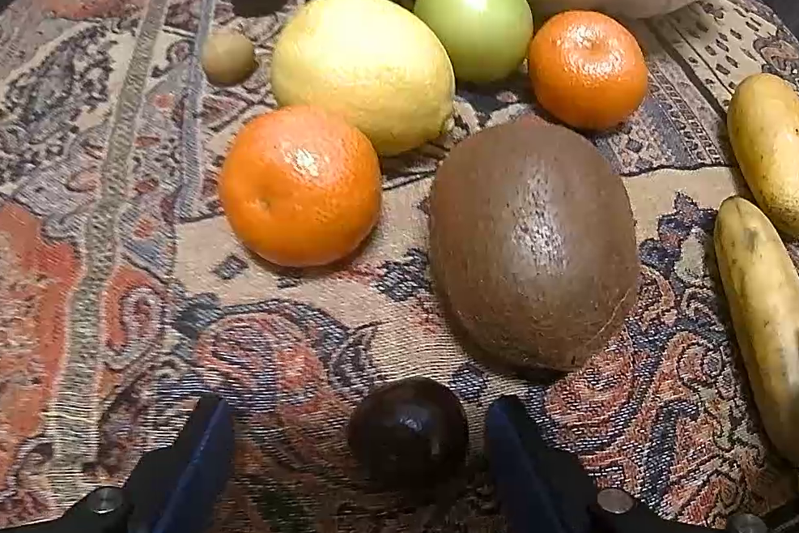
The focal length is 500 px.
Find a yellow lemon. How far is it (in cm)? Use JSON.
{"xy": [353, 56], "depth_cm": 13.6}
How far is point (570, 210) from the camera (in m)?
0.104
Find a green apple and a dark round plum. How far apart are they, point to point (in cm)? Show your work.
Green apple: pixel (474, 8), depth ≈ 16.1 cm
Dark round plum: pixel (406, 432), depth ≈ 10.4 cm
Offset across the image ≈ 13.6 cm
Depth offset = 16.1 - 10.4 = 5.7 cm
Straight-line distance = sqrt(offset across the image^2 + depth offset^2) = sqrt(13.6^2 + 5.7^2) = 14.7 cm
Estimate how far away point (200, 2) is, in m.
0.238
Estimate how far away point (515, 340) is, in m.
0.107
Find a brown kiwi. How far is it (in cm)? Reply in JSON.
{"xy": [533, 253], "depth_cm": 10.2}
